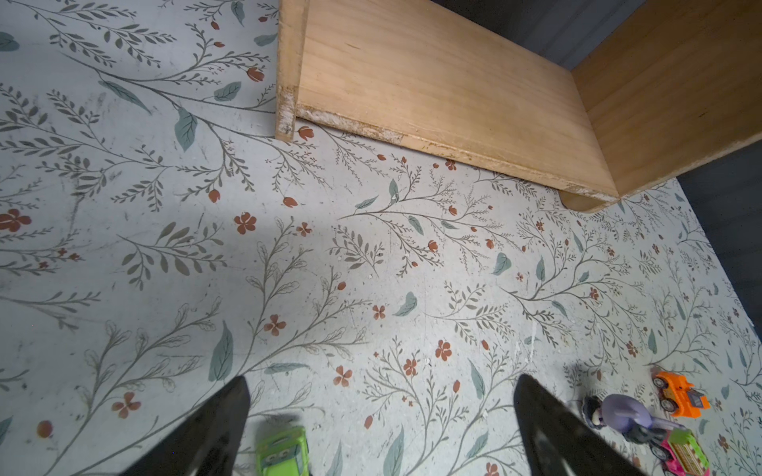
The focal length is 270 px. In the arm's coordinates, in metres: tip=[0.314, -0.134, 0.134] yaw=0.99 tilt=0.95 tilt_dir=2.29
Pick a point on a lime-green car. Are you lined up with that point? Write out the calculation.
Lime-green car: at (284, 450)
Going straight down, the gripper lands at: (321, 382)
Error right in the picture ≈ -0.022 m
Error up in the picture ≈ -0.032 m
Picture right, in the arm's axes = (cos(yaw), sin(yaw)) = (cos(0.99), sin(0.99)) = (0.549, 0.836)
Picture up, in the arm's axes = (-sin(yaw), cos(yaw)) = (-0.836, 0.549)
Move = error right × picture right + error up × picture up = -0.022 × (0.549, 0.836) + (-0.032) × (-0.836, 0.549) = (0.015, -0.036) m
Goal = tip + move = (0.314, -0.134) + (0.015, -0.036) = (0.329, -0.170) m
Distance to move = √(0.015² + (-0.036)²) = 0.039 m
Lined up (within 0.02 m)? 0.039 ≥ 0.02, so no
